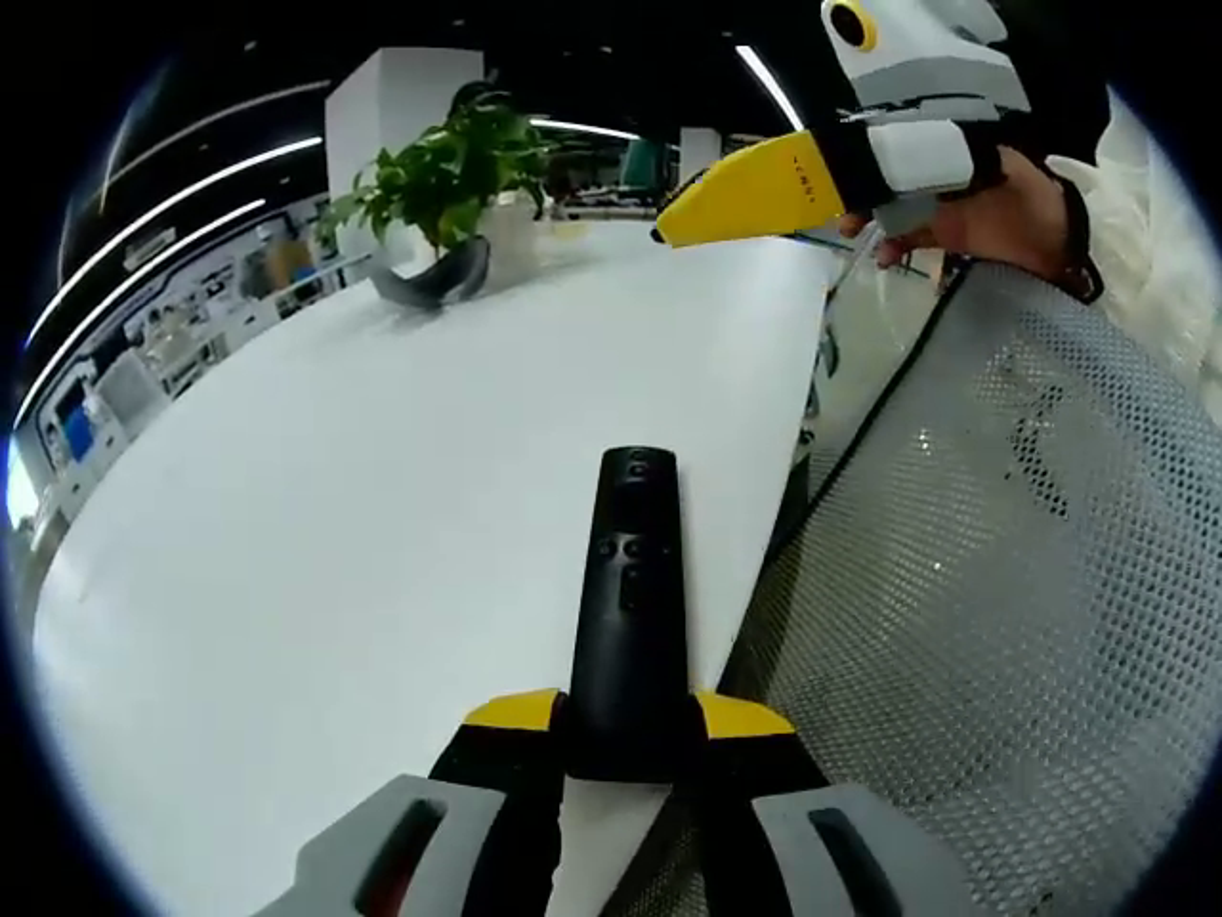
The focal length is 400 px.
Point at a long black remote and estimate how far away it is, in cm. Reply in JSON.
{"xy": [625, 707], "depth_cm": 9.9}
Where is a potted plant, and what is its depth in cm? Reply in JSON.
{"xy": [434, 186], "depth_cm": 38.3}
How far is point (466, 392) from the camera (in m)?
0.274
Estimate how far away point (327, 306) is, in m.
0.647
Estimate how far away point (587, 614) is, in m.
0.122
